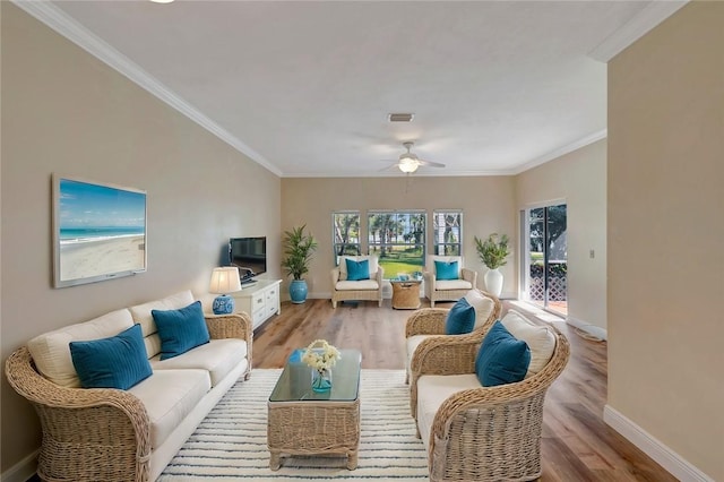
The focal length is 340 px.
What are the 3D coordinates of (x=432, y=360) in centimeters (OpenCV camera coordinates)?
(50, 85, 244)

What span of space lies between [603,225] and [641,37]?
2.96 m

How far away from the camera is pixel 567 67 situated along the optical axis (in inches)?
112

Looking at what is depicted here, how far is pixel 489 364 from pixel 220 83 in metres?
3.14

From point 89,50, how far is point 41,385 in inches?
87.3

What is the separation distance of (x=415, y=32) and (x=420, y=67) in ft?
1.61

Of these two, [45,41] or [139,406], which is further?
[45,41]

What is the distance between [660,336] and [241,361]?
315 cm

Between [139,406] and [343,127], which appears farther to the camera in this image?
[343,127]

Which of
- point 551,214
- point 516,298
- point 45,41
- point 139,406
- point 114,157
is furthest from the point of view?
point 516,298

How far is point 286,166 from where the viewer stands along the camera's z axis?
6.92 metres

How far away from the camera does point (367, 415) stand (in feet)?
8.77

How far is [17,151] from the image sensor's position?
1.95 metres

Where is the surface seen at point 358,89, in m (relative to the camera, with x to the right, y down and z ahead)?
(-0.04, -1.41, 3.21)

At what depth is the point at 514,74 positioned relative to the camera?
2934mm

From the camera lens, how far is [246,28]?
2.27m

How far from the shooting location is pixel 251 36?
7.73 feet

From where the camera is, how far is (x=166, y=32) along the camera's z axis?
7.59 feet

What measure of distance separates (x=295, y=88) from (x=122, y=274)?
2.17 metres

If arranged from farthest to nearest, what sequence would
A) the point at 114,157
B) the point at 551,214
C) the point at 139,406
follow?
the point at 551,214
the point at 114,157
the point at 139,406

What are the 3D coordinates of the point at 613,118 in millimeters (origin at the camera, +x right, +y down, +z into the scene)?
(1842, -898, 2508)

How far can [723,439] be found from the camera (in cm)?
174

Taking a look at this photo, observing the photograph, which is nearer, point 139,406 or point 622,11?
point 139,406
